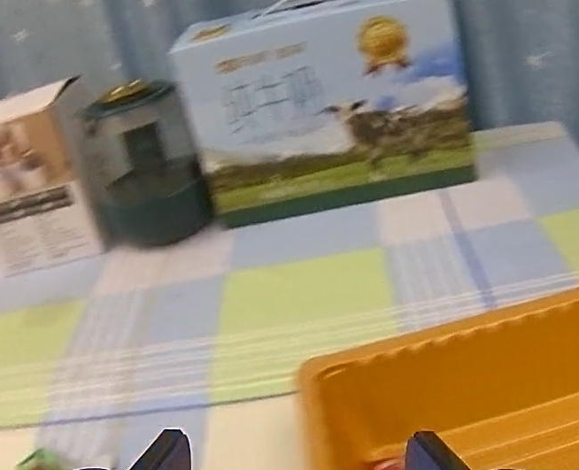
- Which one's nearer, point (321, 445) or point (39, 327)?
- Point (321, 445).
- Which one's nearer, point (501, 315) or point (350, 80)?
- Point (501, 315).
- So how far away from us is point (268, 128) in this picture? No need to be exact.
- Approximately 659 mm.
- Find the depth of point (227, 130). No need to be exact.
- Approximately 662 mm.
